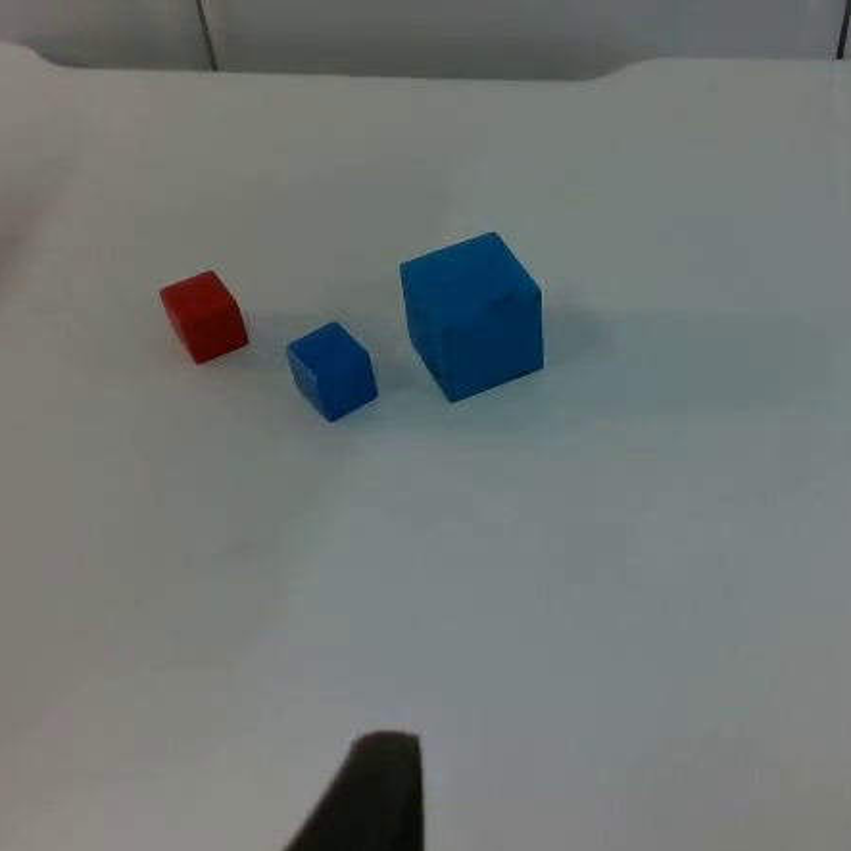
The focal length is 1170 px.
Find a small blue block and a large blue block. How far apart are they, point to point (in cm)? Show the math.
Small blue block: at (333, 371), depth ≈ 52.7 cm
Large blue block: at (469, 317), depth ≈ 51.3 cm
Offset in the image plane ≈ 6.5 cm
Depth offset = 52.7 - 51.3 = 1.4 cm
Distance = sqrt(offset in the image plane^2 + depth offset^2) = sqrt(6.5^2 + 1.4^2) = 6.6 cm
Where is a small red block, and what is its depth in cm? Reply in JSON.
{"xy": [206, 317], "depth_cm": 55.9}
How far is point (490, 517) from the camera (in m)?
0.500
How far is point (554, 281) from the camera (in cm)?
59.9
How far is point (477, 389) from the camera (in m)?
0.548
